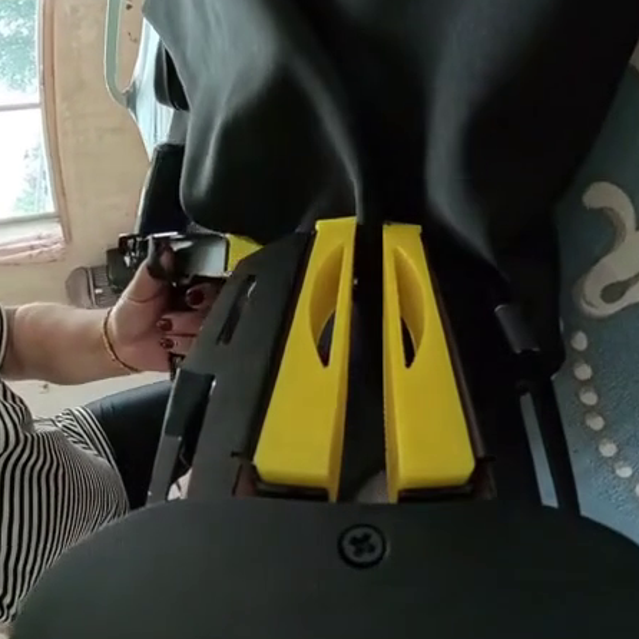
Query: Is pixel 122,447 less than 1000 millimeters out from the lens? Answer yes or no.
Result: yes
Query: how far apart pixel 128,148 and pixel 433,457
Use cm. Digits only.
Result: 350.0
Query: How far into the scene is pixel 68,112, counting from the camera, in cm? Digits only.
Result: 241.9
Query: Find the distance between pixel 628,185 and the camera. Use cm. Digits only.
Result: 9.2
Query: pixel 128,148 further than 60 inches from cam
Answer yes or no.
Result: yes
